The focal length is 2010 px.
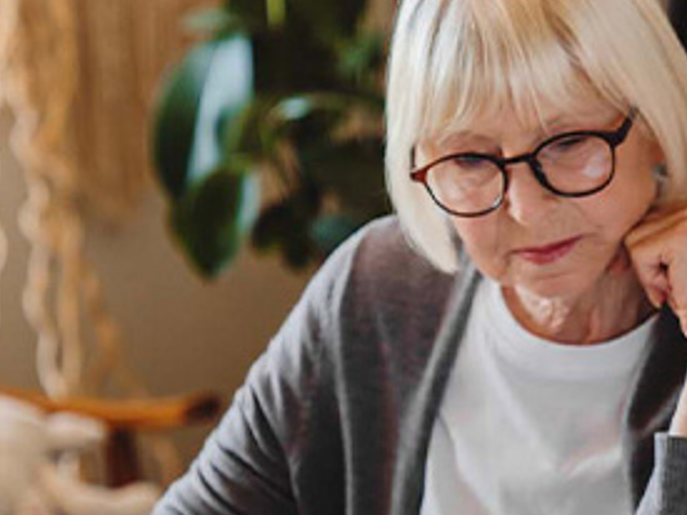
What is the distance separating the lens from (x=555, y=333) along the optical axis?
1.81 metres

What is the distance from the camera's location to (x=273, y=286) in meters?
4.60

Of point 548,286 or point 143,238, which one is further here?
point 143,238

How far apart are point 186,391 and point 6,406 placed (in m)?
1.36

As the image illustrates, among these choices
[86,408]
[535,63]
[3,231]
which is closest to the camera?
[535,63]

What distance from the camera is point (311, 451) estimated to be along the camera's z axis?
1.93 m

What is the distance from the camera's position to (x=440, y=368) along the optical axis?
6.10 feet

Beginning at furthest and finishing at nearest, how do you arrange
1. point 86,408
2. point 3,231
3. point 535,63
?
point 3,231, point 86,408, point 535,63

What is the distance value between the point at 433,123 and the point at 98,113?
2.52 meters

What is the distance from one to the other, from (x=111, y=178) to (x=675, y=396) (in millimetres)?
2617

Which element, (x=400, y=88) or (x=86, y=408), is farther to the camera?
(x=86, y=408)

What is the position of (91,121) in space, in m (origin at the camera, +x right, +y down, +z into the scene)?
(-0.53, -0.28, 4.16)

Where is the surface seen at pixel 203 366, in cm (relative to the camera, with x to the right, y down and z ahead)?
(-32, 25, 452)

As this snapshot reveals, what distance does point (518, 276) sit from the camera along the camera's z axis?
1.75m

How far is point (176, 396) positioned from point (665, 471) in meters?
2.93

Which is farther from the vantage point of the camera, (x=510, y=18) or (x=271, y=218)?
(x=271, y=218)

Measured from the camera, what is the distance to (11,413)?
3138 millimetres

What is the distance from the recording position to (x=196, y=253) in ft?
12.2

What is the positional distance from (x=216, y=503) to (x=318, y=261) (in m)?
2.03

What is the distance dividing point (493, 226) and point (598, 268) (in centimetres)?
10

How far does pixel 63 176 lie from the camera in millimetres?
3951

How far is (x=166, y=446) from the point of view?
422 centimetres

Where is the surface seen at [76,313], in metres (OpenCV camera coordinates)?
(-0.54, 0.11, 4.03)
